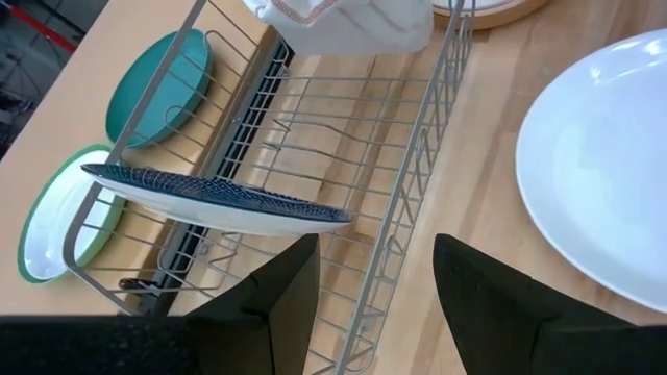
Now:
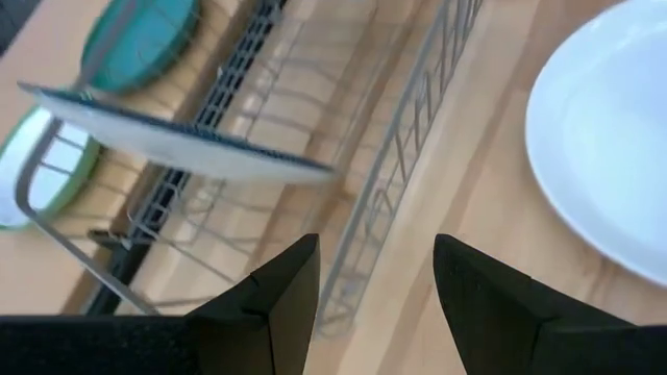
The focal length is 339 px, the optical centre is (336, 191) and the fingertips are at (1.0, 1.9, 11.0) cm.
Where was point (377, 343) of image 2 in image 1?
[398, 371]
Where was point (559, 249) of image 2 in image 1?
[556, 278]
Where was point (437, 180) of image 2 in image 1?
[441, 219]
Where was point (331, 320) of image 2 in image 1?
[357, 356]
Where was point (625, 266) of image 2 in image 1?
[618, 292]
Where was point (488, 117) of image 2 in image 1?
[482, 159]
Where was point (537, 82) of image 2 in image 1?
[524, 124]
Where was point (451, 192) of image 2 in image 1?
[455, 229]
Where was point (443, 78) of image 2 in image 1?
[439, 128]
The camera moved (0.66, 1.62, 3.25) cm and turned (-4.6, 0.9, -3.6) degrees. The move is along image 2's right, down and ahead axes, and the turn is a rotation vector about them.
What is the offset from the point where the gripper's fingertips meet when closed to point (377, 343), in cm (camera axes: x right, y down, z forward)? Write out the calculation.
Same point in image 1: (398, 371)
Lens distortion: small
With the camera's turn undone = (398, 371) rotated by (4.6, -0.9, 3.6) degrees = (380, 340)
Shift in x = 380 - 377 = 3 px, too small to triangulate
Estimated depth ≈ 27.0 cm
Right of the camera = (x - centre x) × depth / focal length = (377 - 336) × 27.0 / 339 = 3.3 cm
Down from the camera = (y - centre y) × depth / focal length = (343 - 191) × 27.0 / 339 = 12.1 cm
From the fingertips = (right, down, depth) - fingertips = (3.3, 12.1, 27.0) - (1.0, 1.9, 11.0) = (2.3, 10.2, 16.0) cm
Is that point where the fingertips would close? no
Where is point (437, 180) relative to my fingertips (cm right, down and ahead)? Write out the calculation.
Same point in image 1: (441, 219)
Lens distortion: small
With the camera's turn undone = (441, 219) rotated by (4.6, -0.9, 3.6) degrees = (434, 198)
Shift in y = 198 - 180 = 18 px
Pixels from centre = 198 - 191 = 7 px
Depth = (focal length × move down - pixels from centre × move ahead) / shift = (339 × 1.62 - 7 × 3.25) / 18 = (549.18 - 22.75) / 18 = 526.43 / 18 = 29.2 cm
Right of the camera = (x - centre x) × depth / focal length = (437 - 336) × 29.2 / 339 = 8.7 cm
Down from the camera = (y - centre y) × depth / focal length = (180 - 191) × 29.2 / 339 = -0.9 cm
From the fingertips = (right, down, depth) - fingertips = (8.7, -0.9, 29.2) - (1.0, 1.9, 11.0) = (7.7, -2.8, 18.2) cm
Is that point where the fingertips would close? no
